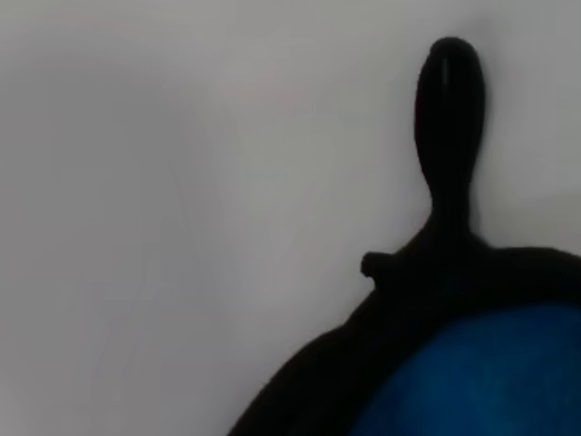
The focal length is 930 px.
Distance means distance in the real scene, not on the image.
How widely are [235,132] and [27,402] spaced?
68 mm

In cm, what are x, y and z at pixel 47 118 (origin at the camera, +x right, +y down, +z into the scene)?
(-5.1, -2.1, 19.4)

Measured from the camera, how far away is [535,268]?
17.8 cm

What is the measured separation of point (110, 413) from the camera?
0.613 feet

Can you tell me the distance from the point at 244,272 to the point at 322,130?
3.2 cm

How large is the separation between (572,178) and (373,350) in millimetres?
50

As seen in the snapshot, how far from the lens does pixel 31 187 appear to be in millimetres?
193

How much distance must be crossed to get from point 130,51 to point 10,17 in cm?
2.8

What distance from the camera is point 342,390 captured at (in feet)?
0.577

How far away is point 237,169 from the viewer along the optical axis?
0.188 m

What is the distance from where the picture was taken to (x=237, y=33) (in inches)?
7.50

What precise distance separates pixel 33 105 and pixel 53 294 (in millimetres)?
40

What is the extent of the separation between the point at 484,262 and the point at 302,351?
39mm

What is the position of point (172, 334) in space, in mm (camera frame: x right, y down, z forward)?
(-23, 23, 187)

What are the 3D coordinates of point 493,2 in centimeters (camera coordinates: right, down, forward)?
(4.0, -4.3, 18.5)

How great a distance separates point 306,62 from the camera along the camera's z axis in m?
0.189

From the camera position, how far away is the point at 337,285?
184mm

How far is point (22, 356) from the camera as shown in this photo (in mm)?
190
